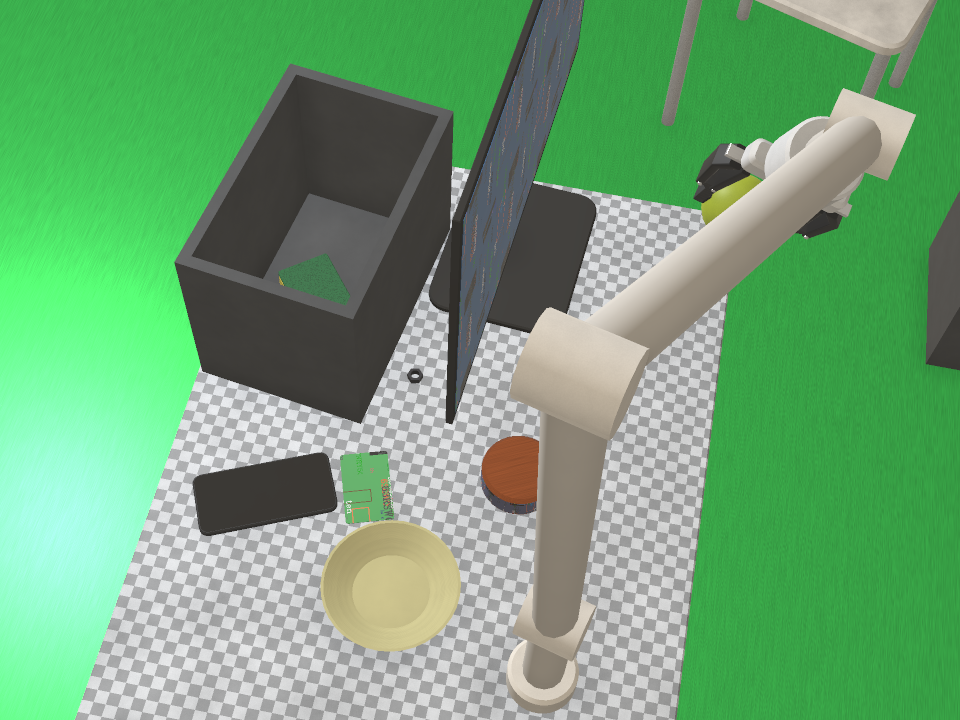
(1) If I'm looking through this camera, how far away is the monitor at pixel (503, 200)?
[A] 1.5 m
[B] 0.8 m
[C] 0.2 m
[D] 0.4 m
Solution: [A]
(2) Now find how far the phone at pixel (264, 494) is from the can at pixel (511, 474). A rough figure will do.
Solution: 0.3 m
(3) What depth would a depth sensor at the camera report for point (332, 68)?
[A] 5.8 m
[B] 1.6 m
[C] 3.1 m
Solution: [C]
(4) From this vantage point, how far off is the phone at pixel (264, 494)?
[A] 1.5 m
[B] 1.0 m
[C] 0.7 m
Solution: [A]
